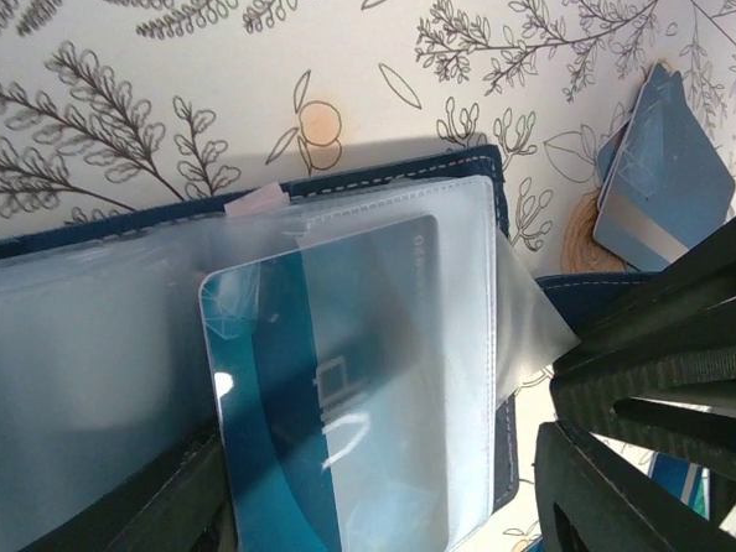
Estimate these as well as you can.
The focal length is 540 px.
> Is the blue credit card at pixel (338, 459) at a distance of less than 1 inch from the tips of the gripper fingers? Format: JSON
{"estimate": true}
